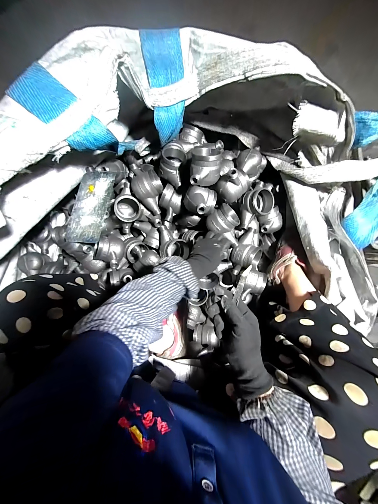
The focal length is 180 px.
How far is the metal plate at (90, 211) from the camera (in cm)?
55.6
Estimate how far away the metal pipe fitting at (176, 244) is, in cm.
60.4
